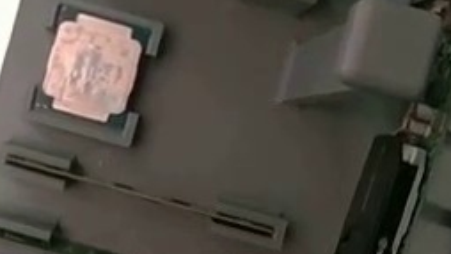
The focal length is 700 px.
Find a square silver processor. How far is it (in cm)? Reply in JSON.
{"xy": [94, 66], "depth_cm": 34.8}
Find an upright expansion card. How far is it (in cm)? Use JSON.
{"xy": [375, 231], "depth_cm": 29.5}
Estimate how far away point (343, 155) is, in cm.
36.3
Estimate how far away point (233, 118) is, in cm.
36.2
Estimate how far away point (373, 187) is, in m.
0.313
